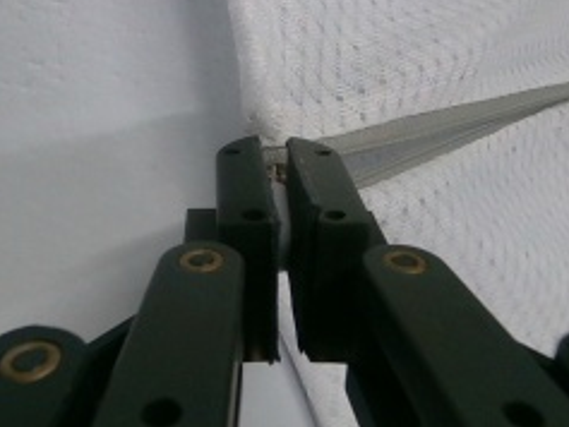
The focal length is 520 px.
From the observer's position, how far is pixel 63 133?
0.384 ft

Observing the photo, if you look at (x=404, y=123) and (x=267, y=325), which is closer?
(x=267, y=325)

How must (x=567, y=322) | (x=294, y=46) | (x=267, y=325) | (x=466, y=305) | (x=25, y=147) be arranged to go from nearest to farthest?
(x=466, y=305) → (x=267, y=325) → (x=25, y=147) → (x=294, y=46) → (x=567, y=322)

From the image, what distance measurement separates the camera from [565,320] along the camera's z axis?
0.710ft

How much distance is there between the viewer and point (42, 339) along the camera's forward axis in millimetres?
61

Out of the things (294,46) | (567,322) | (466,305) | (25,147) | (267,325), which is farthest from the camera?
(567,322)

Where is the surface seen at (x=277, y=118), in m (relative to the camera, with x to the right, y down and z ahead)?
(-0.002, -0.027, 0.149)

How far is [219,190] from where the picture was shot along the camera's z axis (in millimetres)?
92

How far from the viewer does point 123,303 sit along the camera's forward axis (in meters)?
0.123

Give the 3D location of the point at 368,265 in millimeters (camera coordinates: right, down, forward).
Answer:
(12, 7, 76)

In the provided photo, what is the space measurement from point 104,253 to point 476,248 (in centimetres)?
12.9

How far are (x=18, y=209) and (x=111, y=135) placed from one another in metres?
0.028

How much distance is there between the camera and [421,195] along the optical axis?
179 millimetres

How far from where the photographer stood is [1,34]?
0.359ft

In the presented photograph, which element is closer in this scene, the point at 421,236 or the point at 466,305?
the point at 466,305

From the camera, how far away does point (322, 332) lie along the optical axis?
0.292 feet

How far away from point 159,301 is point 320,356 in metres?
0.036

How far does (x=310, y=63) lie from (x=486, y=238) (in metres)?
0.089

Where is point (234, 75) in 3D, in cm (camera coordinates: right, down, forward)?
(-1.4, -3.9, 14.4)

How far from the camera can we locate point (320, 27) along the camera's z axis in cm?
17.3

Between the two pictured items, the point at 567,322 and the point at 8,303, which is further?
the point at 567,322

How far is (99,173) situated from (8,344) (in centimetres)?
6.8

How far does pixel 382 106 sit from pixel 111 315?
0.112 m
